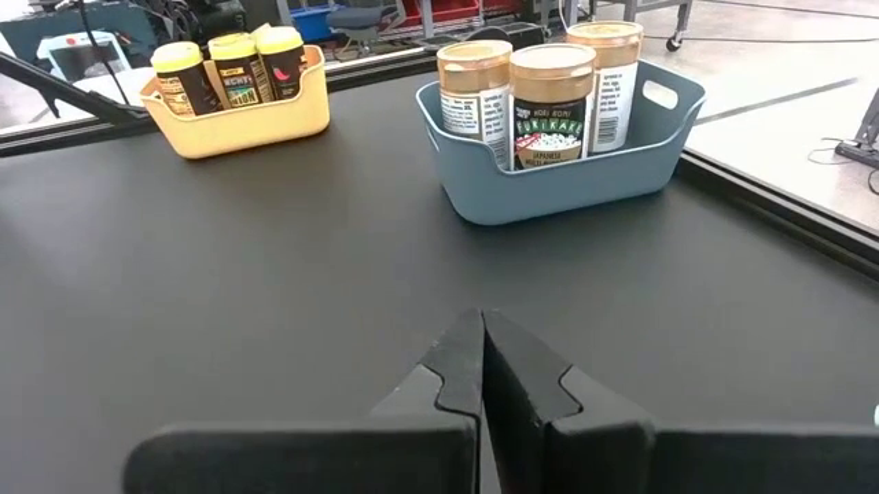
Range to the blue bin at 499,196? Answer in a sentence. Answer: From the lens, the blue bin at 499,196 is about 31.9 centimetres away.
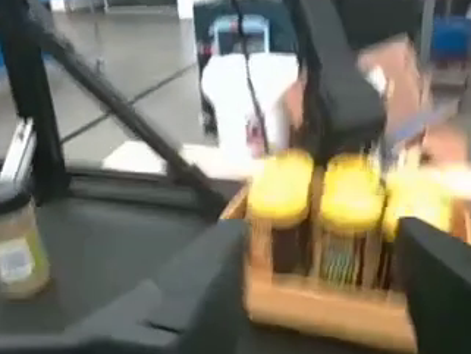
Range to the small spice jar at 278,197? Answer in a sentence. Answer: From the lens, the small spice jar at 278,197 is about 37.2 centimetres away.
